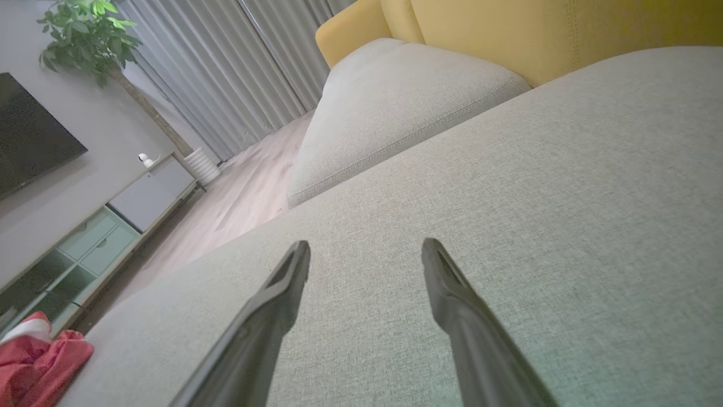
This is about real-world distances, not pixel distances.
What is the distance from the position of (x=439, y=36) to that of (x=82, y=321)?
260.2 centimetres

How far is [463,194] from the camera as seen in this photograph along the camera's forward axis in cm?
24.4

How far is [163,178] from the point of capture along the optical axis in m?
2.52

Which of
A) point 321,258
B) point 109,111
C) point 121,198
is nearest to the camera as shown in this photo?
point 321,258

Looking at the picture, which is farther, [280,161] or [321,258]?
[280,161]

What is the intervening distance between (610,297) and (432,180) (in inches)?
7.03

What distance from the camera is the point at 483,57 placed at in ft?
2.31

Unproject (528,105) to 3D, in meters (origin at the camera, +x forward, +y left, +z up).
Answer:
(0.320, -0.195, 0.141)

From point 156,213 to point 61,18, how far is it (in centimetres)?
190.7

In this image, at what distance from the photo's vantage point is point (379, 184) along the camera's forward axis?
0.34 metres

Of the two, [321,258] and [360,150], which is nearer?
[321,258]

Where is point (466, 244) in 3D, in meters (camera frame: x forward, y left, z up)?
(0.201, -0.076, -0.013)

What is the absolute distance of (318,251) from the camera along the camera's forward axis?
0.28 m

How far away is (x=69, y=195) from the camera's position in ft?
6.70

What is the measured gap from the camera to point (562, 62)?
450mm

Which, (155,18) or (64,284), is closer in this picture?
(64,284)

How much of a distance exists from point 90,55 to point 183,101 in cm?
117.3

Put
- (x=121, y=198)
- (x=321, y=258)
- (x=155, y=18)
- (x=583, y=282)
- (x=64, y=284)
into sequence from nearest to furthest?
(x=583, y=282)
(x=321, y=258)
(x=64, y=284)
(x=121, y=198)
(x=155, y=18)

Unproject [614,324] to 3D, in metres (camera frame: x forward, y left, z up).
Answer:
(0.129, -0.121, -0.047)

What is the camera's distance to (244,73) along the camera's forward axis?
3319 mm

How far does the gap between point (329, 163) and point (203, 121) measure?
3848mm

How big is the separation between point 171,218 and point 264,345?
3345 millimetres

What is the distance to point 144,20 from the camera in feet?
9.66
